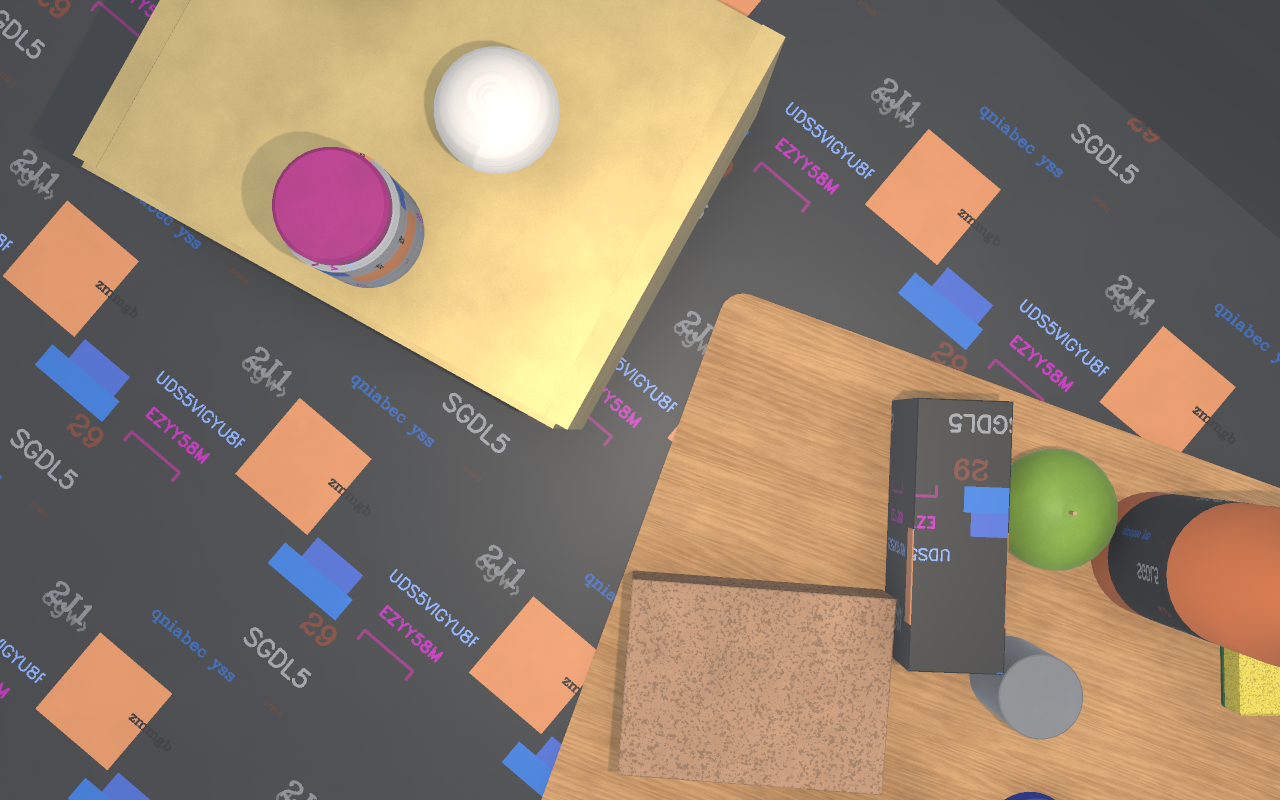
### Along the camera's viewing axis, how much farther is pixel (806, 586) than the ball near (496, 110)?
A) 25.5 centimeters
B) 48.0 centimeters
A

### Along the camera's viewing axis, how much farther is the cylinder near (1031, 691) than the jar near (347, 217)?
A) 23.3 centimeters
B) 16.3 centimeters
A

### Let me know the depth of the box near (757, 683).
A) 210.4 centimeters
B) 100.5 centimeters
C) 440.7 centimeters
B

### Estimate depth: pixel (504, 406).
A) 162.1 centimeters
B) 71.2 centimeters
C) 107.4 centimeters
C

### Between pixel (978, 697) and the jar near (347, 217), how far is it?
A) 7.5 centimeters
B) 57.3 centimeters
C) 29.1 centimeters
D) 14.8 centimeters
B

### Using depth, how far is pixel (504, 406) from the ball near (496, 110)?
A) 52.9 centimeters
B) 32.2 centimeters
B

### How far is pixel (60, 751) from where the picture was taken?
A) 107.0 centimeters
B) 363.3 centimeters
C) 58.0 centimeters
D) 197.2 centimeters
A

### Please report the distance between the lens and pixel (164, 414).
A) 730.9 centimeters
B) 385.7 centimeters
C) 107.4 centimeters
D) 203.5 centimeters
C

